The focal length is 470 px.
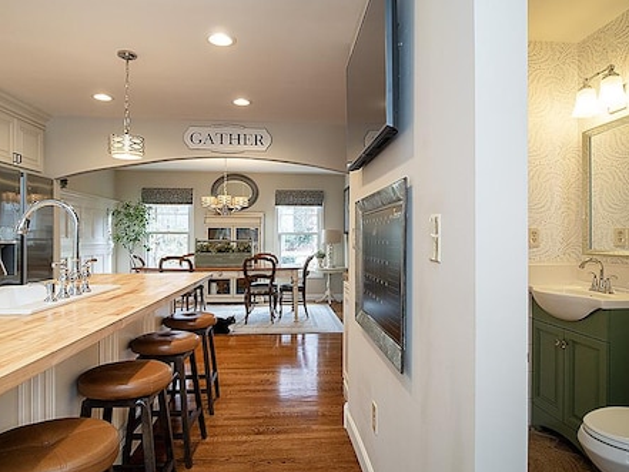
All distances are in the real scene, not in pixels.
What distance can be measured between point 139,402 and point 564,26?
2.92 metres

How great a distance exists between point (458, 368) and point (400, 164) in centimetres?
81

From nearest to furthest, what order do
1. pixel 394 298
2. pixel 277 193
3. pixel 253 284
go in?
1. pixel 394 298
2. pixel 253 284
3. pixel 277 193

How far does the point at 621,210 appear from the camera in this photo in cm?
255

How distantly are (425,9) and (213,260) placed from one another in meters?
6.99

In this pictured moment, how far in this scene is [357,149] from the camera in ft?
7.08

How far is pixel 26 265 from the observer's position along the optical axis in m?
4.24

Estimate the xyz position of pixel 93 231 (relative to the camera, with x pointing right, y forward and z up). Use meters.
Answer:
(-3.53, 7.48, 0.09)

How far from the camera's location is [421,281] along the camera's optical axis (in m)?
1.39

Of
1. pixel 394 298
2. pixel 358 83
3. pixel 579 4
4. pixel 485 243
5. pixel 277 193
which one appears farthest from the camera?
pixel 277 193

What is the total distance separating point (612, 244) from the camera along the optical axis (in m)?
2.61

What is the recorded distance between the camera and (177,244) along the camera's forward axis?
8.81 metres

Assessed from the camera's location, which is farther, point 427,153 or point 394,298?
point 394,298

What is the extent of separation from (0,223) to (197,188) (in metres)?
4.78

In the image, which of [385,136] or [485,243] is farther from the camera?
[385,136]

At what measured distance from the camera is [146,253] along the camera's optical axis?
28.8 feet

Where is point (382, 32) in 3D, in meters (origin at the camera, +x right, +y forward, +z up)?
(0.23, 1.52, 0.69)

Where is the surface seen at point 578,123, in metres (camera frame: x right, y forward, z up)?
(1.64, 2.84, 0.71)

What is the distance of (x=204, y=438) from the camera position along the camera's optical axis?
2.85 meters

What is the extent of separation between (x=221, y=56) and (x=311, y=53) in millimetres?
638

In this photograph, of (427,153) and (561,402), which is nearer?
(427,153)

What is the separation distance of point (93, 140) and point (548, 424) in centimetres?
480

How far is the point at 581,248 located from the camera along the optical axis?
2860 mm
